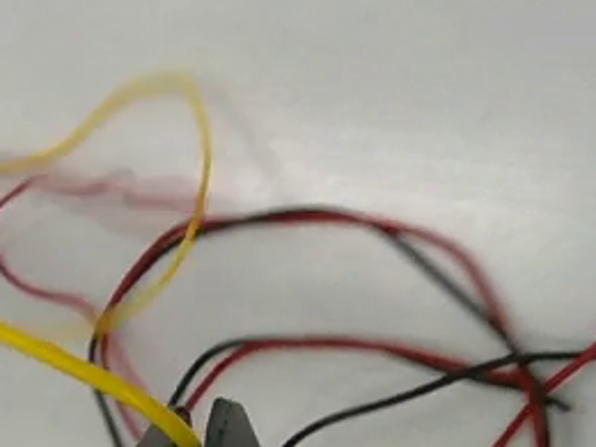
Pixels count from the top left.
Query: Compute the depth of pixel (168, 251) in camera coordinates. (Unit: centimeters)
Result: 38 cm.
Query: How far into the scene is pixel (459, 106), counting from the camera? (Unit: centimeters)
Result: 34 cm.
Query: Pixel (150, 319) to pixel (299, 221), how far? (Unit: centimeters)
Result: 8 cm.
